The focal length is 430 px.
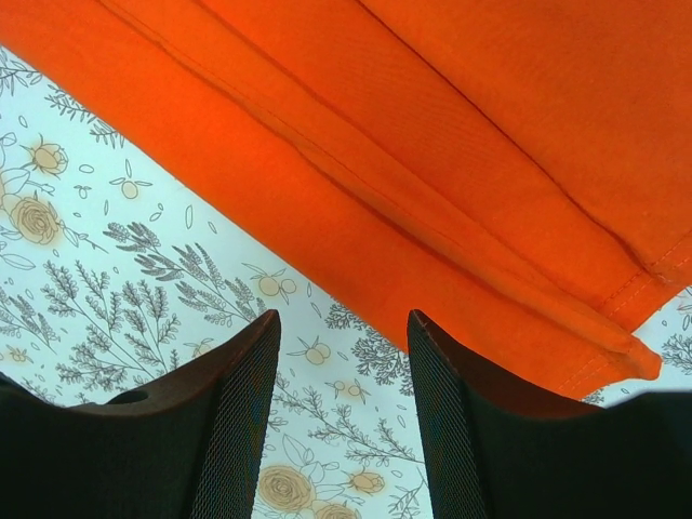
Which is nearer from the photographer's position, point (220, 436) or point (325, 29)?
point (220, 436)

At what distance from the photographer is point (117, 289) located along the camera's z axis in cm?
24.5

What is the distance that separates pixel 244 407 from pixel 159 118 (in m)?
0.160

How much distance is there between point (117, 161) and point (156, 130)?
1.34 inches

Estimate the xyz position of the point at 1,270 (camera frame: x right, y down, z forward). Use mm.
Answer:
(-207, 4, 252)

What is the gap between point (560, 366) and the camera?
20.9 centimetres

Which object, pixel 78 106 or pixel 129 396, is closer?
pixel 129 396

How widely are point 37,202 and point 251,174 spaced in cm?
13.0

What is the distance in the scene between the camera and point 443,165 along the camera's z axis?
195 millimetres

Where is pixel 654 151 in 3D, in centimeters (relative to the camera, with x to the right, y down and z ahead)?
(13.4, -4.9, 18.2)

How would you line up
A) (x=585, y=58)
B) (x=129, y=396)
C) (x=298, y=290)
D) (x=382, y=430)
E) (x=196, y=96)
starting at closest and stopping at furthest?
(x=129, y=396)
(x=585, y=58)
(x=196, y=96)
(x=298, y=290)
(x=382, y=430)

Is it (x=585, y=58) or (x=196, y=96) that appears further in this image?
(x=196, y=96)

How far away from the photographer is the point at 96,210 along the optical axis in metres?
0.230

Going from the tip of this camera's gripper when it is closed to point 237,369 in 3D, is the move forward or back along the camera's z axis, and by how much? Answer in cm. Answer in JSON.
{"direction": "back", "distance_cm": 5.7}

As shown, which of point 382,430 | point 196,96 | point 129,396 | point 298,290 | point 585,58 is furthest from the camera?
point 382,430

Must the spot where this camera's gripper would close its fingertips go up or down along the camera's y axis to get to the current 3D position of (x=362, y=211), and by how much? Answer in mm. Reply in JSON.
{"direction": "up", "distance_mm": 45}

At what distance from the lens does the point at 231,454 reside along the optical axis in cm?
8.7

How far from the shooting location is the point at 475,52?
0.178 metres

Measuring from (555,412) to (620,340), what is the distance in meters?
0.155

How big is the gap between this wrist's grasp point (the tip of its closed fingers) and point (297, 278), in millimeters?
81

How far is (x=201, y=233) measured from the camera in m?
0.225

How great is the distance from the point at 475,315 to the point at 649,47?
0.441ft

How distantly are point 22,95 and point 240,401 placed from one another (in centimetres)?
22.1

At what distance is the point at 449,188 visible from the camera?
0.648 ft

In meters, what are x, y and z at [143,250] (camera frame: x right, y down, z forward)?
(-0.112, -0.008, 0.234)

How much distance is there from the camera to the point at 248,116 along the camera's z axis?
198 millimetres

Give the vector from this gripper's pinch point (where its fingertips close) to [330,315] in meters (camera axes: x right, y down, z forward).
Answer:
(-0.007, 0.008, 0.081)
